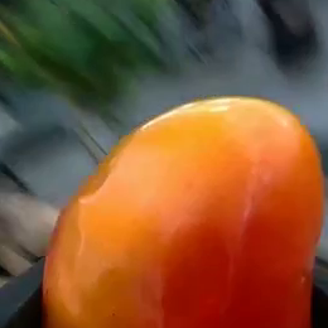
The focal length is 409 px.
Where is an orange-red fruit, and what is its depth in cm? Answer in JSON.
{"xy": [184, 270], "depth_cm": 8.5}
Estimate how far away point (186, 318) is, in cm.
8.5
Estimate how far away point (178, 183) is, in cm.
8.6
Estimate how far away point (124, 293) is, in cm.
8.7
